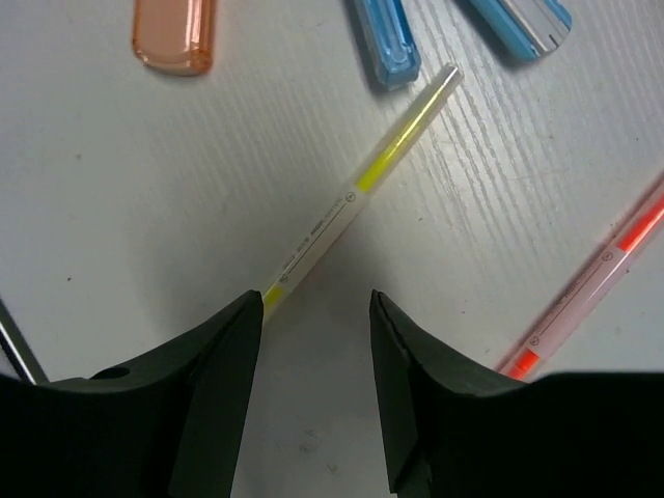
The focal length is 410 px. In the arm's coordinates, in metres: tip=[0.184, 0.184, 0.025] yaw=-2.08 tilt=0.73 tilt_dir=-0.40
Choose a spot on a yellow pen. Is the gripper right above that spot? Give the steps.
Yellow pen: at (351, 199)
Spot straight below the gripper: (320, 290)
Offset right in the image ≈ 0.012 m
Offset up in the image ≈ 0.036 m
Image right, in the arm's axes = (cos(yaw), sin(yaw)) = (cos(-2.08), sin(-2.08)) = (-0.487, -0.873)
Image up, in the arm's axes = (-sin(yaw), cos(yaw)) = (0.873, -0.487)
Move = offset right × image right + offset up × image up = 0.012 × (-0.487, -0.873) + 0.036 × (0.873, -0.487) = (0.026, -0.028) m
Goal = tip + move = (0.184, 0.184) + (0.026, -0.028) = (0.210, 0.156) m
Length of the move = √(0.026² + (-0.028)²) = 0.038 m
Lined up (within 0.02 m)? 0.038 ≥ 0.02, so no
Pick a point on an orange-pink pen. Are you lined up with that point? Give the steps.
Orange-pink pen: at (614, 261)
Spot straight below the gripper: (320, 290)
Offset right in the image ≈ 0.109 m
Offset up in the image ≈ 0.015 m
Image right, in the arm's axes = (cos(yaw), sin(yaw)) = (cos(-2.08), sin(-2.08)) = (-0.487, -0.873)
Image up, in the arm's axes = (-sin(yaw), cos(yaw)) = (0.873, -0.487)
Move = offset right × image right + offset up × image up = 0.109 × (-0.487, -0.873) + 0.015 × (0.873, -0.487) = (-0.040, -0.102) m
Goal = tip + move = (0.184, 0.184) + (-0.040, -0.102) = (0.144, 0.082) m
Length of the move = √((-0.040)² + (-0.102)²) = 0.110 m
Lined up (within 0.02 m)? 0.110 ≥ 0.02, so no
